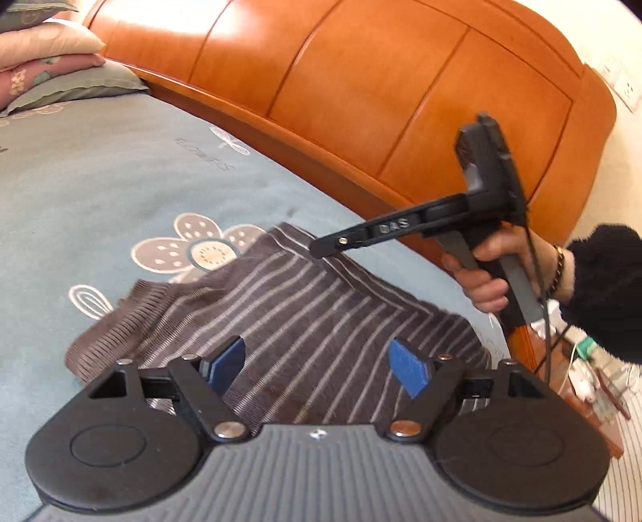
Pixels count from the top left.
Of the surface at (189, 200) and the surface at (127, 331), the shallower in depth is the surface at (127, 331).
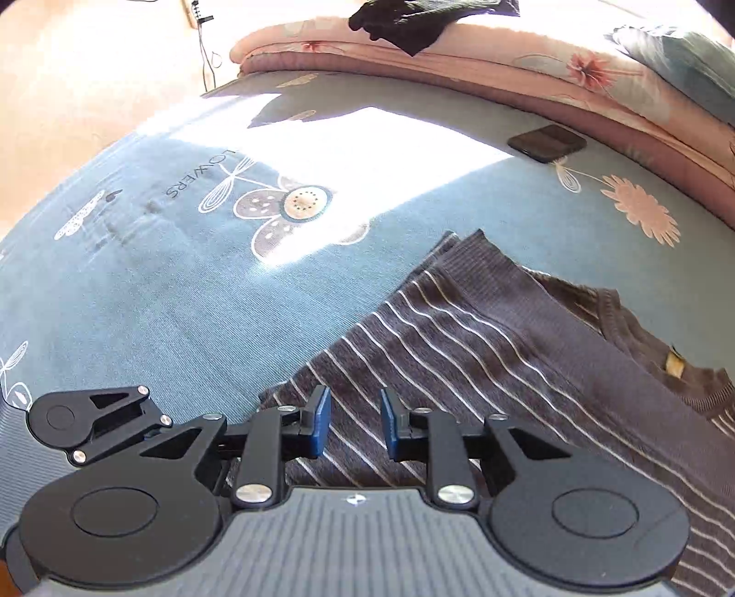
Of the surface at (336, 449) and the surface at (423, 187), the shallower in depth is the surface at (336, 449).
